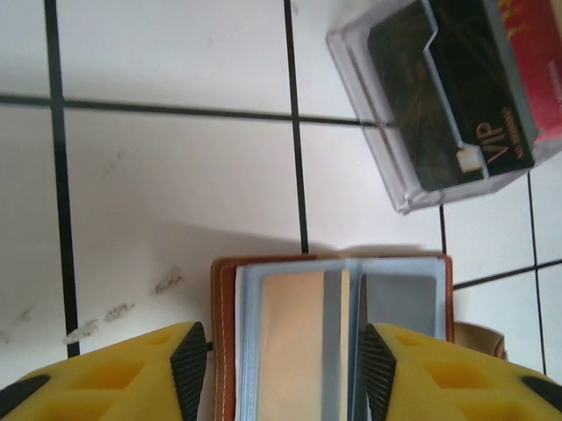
Estimate the straight-line distance from the gripper tips to the wallet at <287, 311>.
Answer: 2.2 inches
